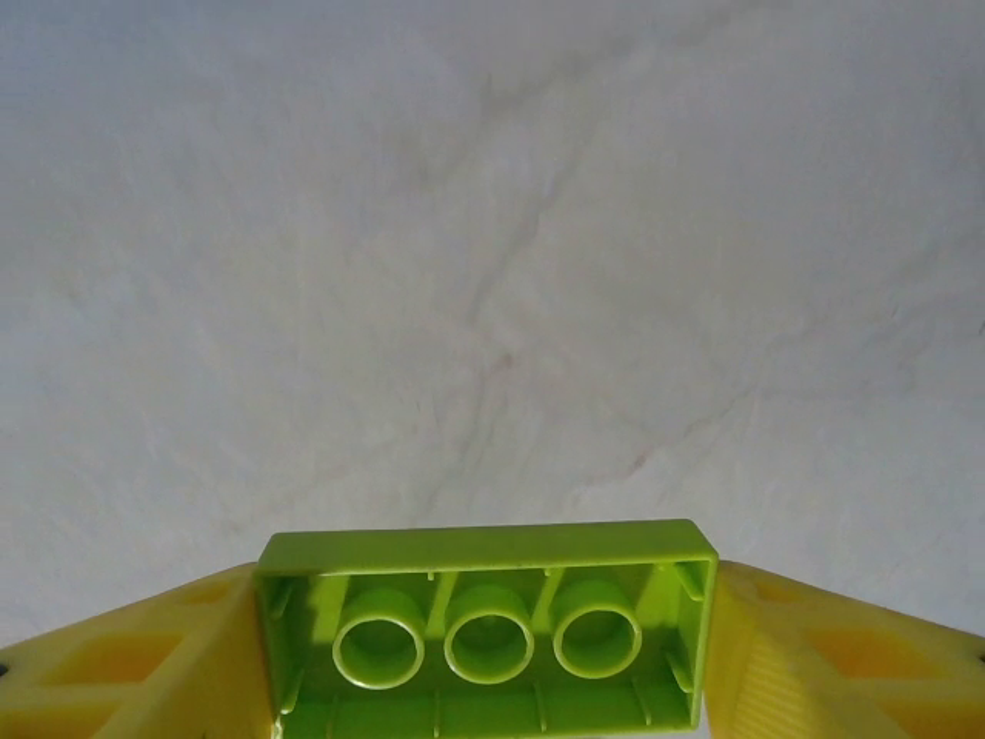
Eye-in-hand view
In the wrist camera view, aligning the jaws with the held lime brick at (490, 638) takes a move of 0.0 cm to the right and 0.3 cm down.
